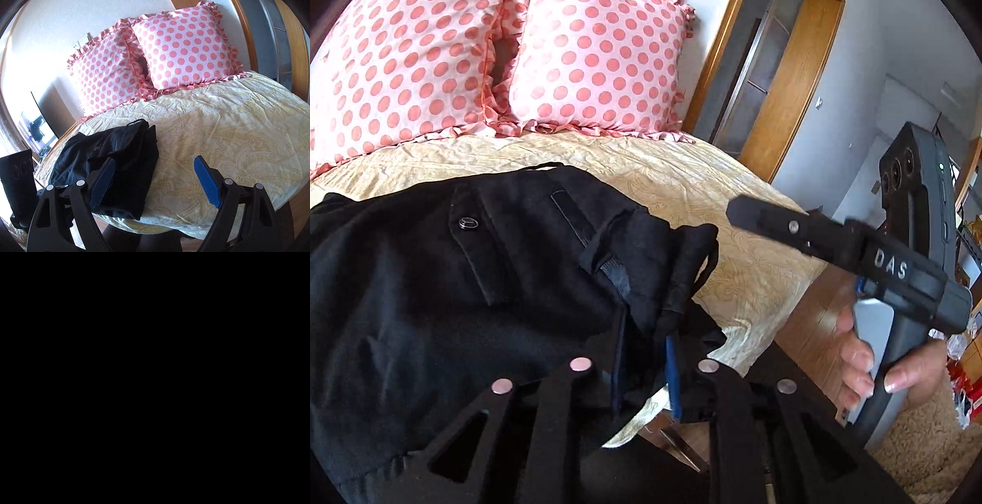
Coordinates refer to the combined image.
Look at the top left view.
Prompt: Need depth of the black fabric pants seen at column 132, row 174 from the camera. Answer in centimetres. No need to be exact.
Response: 16 centimetres.

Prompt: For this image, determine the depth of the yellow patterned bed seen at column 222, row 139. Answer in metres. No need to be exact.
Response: 0.20 metres.

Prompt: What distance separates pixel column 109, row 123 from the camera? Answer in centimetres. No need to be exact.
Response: 46 centimetres.

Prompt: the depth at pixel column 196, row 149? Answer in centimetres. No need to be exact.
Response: 21 centimetres.

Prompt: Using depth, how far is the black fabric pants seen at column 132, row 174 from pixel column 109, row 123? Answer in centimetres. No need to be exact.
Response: 34 centimetres.

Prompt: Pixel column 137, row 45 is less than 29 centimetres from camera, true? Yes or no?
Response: No.

